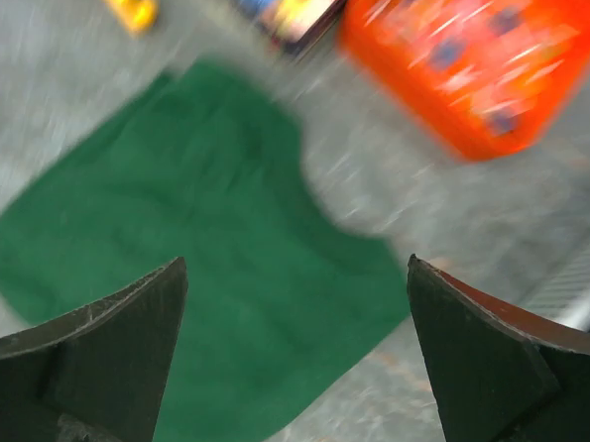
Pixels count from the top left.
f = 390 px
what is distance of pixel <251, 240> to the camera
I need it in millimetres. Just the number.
315
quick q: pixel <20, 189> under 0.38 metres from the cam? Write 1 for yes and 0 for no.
1
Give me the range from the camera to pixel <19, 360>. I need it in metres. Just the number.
0.064
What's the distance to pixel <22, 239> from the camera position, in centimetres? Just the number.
28.9
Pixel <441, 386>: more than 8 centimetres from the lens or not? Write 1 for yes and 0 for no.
1
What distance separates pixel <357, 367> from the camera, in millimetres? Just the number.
339
